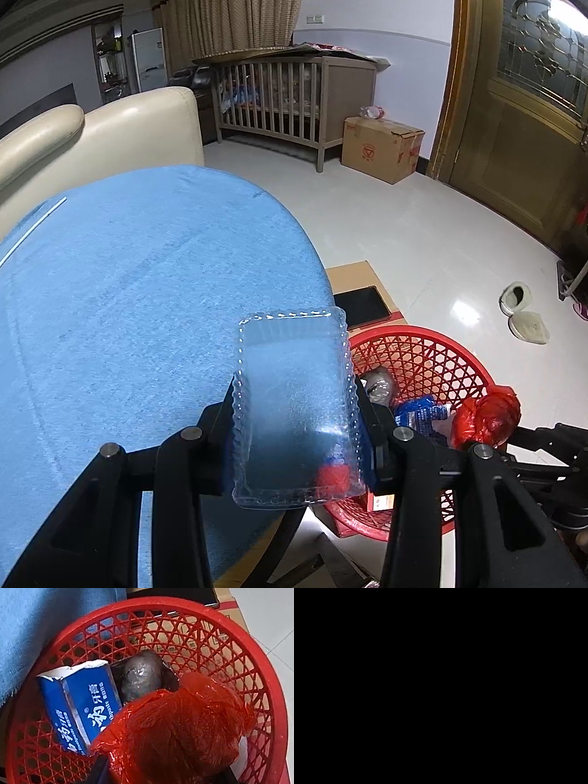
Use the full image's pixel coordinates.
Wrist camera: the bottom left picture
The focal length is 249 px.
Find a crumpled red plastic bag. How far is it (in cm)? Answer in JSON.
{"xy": [174, 737], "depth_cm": 9.7}
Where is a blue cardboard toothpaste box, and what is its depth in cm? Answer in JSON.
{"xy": [81, 705], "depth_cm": 23.1}
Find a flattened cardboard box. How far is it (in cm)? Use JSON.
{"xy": [222, 598], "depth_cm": 37.1}
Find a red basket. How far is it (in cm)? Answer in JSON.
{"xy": [259, 668], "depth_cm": 17.5}
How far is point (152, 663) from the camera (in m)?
0.263
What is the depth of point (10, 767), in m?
0.192
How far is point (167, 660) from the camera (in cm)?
28.3
